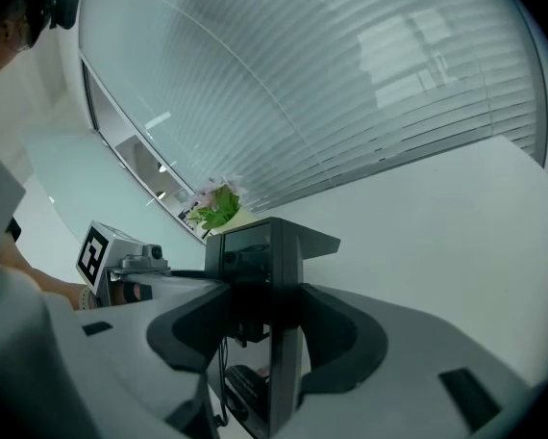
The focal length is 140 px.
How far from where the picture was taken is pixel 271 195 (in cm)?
45.9

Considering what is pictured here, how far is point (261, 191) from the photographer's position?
17.98 inches

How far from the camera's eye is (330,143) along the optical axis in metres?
0.28

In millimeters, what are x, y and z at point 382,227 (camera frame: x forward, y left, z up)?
(220, -186, -16)

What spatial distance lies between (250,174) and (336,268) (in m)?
0.34

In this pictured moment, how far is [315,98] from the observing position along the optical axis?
0.22m

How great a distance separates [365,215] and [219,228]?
343 millimetres

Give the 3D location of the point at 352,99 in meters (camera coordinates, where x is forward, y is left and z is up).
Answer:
(0.197, -0.146, 0.213)

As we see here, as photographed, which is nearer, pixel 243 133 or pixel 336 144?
pixel 336 144

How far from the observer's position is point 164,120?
1.192 ft

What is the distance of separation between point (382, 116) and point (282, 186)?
0.974 ft

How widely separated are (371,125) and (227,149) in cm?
36.5

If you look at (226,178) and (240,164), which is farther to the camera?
(240,164)

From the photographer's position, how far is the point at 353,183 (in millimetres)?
305

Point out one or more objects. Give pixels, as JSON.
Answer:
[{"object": "telephone", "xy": [241, 255]}]

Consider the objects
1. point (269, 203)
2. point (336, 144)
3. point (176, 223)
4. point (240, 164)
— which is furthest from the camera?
point (176, 223)

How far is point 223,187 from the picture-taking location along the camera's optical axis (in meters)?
0.33

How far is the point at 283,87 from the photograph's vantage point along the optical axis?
0.22m
